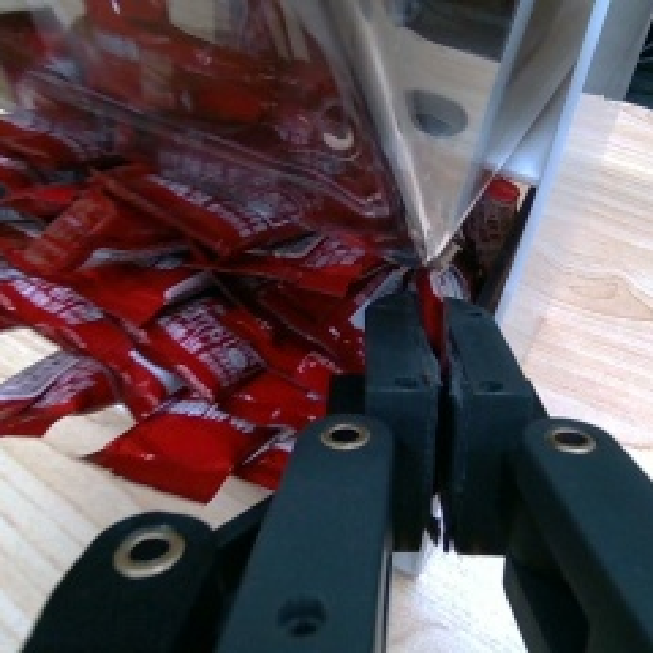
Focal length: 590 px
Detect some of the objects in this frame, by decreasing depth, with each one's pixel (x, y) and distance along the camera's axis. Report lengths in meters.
- red snack packet: [268, 398], 0.119 m
- red snack packet: [191, 341], 0.116 m
- red snack packet: [134, 295], 0.114 m
- red snack packet: [333, 325], 0.113 m
- red snack packet: [265, 466], 0.112 m
- red snack packet: [186, 447], 0.109 m
- red snack packet: [322, 265], 0.101 m
- red snack packet: [96, 229], 0.099 m
- red snack packet: [224, 229], 0.090 m

